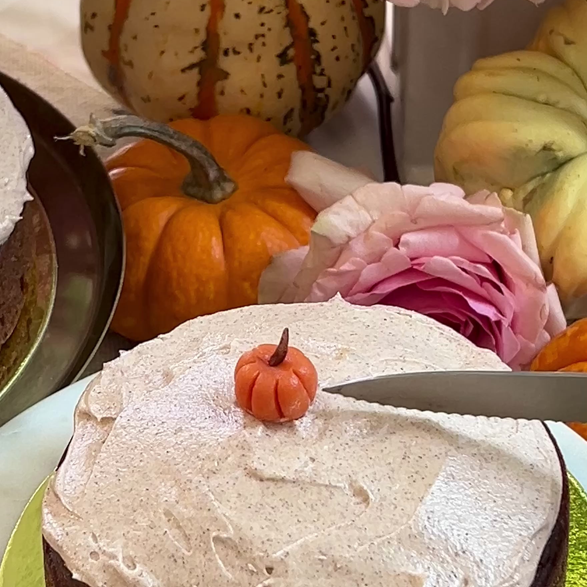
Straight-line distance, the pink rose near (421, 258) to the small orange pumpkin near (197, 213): 10.7 cm.
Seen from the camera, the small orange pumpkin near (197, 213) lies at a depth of 72.2 cm.
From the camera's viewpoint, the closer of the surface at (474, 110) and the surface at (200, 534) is the surface at (200, 534).
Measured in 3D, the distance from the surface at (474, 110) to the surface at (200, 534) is 23.6 cm.
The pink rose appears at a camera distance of 65.0 cm.
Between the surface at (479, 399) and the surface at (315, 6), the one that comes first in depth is the surface at (479, 399).
